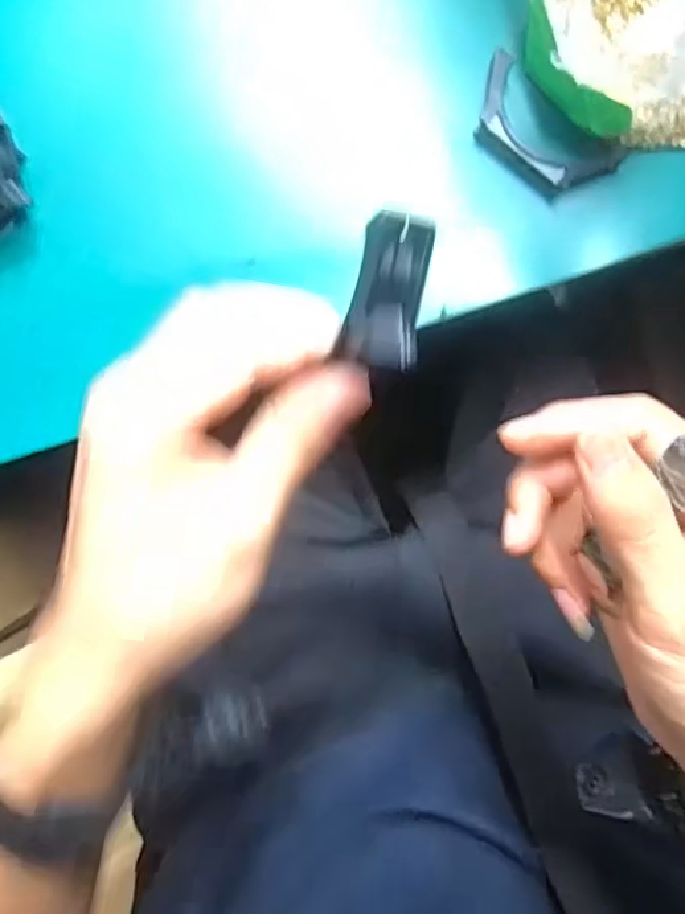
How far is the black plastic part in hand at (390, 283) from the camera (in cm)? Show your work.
Edge pixels: (414, 215), (370, 374)
Physical size ≈ 5.0 cm
Size in pixels = √((414 − 370)² + (374 − 215)²) = 165 px
Focal length ≈ 750 px
Distance = focal length × physical size / size in pixels = 750 × 5.0 / 165 = 22.7 cm
